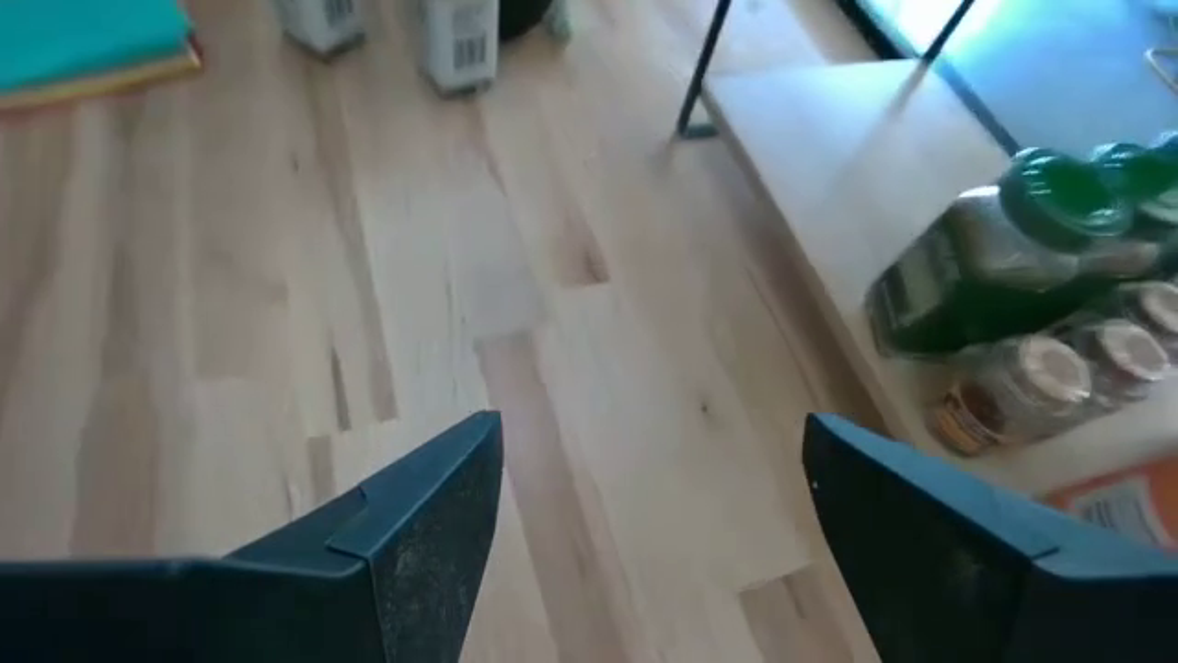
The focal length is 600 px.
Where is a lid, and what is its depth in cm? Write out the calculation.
Location: (1061, 205)
Endpoints: (1006, 174), (1124, 233)
Span in the image = sqrt((1124 - 1006)^2 + (233 - 174)^2) = 132 px
Real span: about 4.9 cm
Distance = focal length * real span / span in the image = 600 * 4.9 / 132 = 22.3 cm
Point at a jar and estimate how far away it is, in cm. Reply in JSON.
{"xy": [1016, 396], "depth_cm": 24.6}
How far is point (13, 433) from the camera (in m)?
0.256
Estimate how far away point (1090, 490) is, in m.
0.238
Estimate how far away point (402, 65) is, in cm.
41.2
